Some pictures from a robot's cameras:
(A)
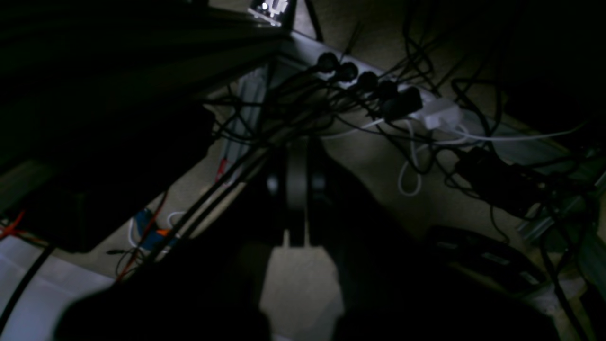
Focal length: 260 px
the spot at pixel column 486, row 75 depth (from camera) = 20.8 inches
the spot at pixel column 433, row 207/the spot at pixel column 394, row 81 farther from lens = The spot at pixel column 433, row 207
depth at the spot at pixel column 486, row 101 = 21.6 inches
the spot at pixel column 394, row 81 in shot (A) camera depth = 21.7 inches
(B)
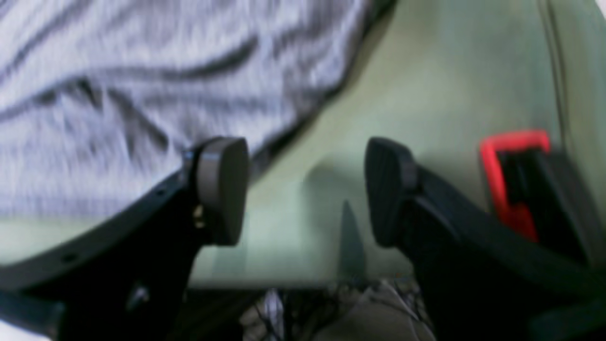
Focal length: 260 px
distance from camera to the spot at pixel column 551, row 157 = 4.7 inches
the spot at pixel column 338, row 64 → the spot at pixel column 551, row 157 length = 4.5 inches
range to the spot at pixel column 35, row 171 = 6.8 inches
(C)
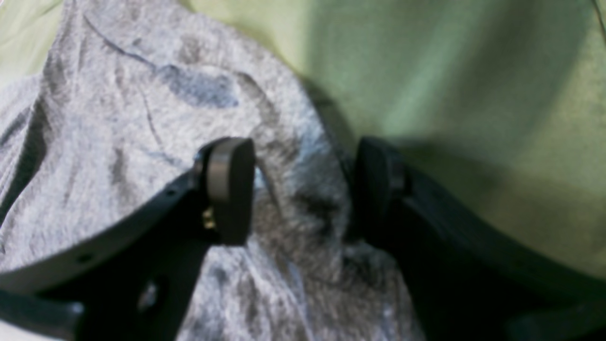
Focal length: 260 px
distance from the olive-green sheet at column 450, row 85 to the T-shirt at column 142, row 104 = 6.2 inches
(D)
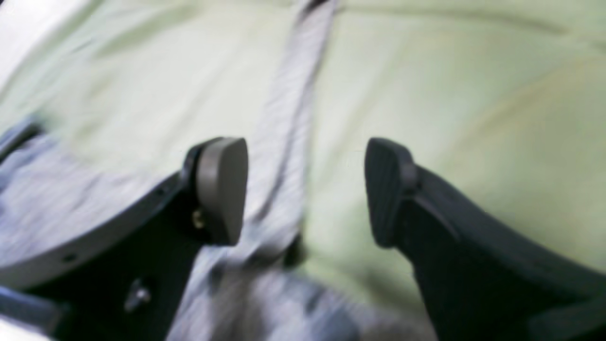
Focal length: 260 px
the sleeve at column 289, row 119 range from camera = 9.2 inches
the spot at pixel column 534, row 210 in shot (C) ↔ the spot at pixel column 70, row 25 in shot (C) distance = 11.8 inches
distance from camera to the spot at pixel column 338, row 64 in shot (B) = 6.0 inches
